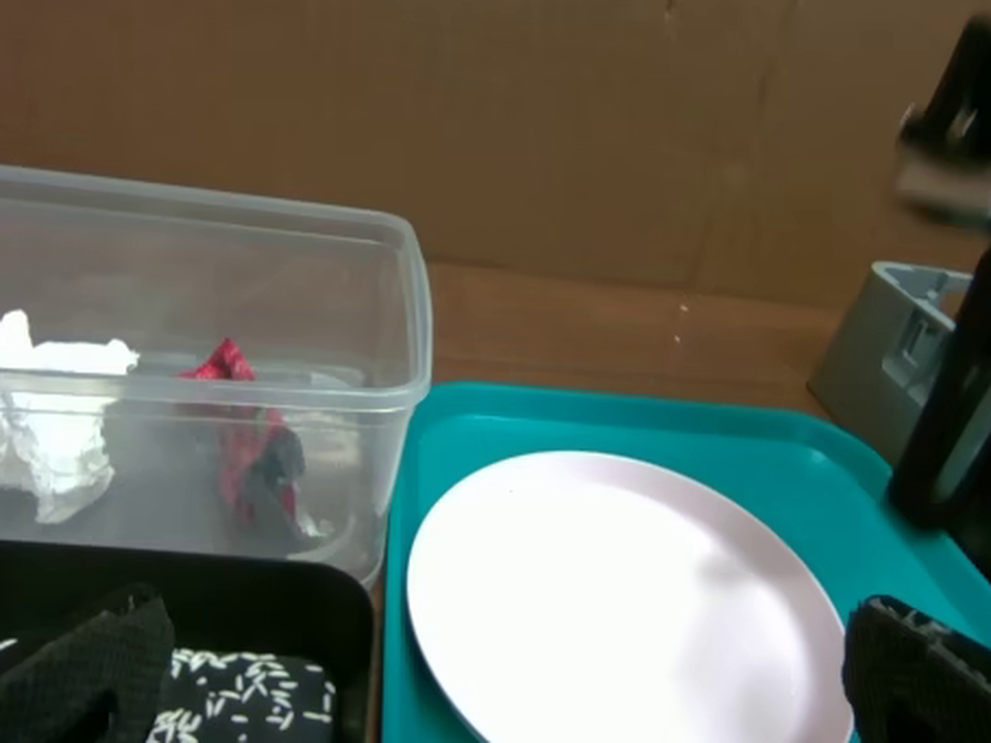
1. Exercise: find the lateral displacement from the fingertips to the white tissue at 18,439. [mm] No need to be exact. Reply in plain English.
167 mm left, roughly.
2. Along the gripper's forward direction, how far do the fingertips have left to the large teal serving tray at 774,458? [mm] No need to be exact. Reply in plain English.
304 mm from the fingertips.
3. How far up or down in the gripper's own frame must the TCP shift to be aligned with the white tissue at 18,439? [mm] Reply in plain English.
In the end effector's frame, the vertical correction needed to align with the white tissue at 18,439 is 52 mm down.
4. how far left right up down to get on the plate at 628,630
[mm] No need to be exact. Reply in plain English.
49 mm right and 156 mm down, then it's aligned.
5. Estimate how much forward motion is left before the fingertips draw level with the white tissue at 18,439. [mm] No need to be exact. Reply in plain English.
Something like 133 mm.
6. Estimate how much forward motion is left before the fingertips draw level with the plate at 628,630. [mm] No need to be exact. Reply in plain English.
149 mm or so.
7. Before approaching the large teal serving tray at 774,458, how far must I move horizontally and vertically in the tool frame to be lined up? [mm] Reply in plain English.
To center the large teal serving tray at 774,458 on the tool axis, the gripper moves 163 mm right and 169 mm down.
